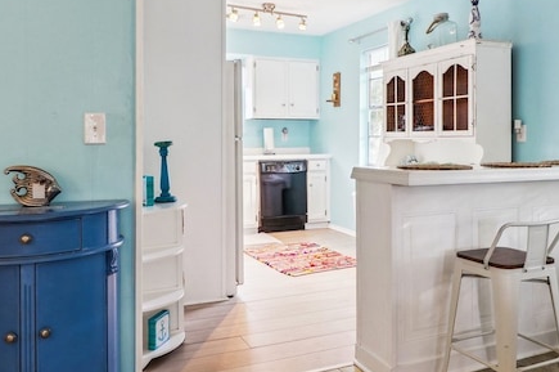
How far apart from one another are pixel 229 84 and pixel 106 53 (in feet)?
5.44

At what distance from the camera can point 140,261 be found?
7.42 ft

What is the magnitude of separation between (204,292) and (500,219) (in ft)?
6.95

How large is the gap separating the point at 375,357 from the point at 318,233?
12.6 ft

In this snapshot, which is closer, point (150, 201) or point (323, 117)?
point (150, 201)

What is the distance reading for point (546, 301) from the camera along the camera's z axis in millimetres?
2751

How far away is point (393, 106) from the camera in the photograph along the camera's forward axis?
15.7ft

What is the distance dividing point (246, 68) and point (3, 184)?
472 cm

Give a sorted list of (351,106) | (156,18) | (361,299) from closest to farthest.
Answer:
1. (361,299)
2. (156,18)
3. (351,106)

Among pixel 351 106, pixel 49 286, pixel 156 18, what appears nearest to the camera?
pixel 49 286

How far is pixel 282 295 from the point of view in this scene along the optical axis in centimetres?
392

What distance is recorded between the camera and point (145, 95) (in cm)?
350

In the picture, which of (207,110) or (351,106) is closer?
(207,110)

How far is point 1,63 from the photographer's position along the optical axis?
6.68ft

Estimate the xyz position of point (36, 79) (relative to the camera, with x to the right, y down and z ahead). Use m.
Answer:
(-0.97, -0.43, 2.08)

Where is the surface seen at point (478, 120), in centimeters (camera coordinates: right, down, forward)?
(150, -49, 383)

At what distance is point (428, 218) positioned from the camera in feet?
7.91

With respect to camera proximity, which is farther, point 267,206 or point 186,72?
point 267,206

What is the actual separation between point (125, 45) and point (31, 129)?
0.51m

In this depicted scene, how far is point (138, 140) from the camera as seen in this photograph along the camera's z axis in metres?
2.22

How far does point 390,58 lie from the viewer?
5.23m

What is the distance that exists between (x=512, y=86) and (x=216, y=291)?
9.00ft

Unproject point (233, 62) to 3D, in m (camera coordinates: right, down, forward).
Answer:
(-0.35, -0.92, 3.84)
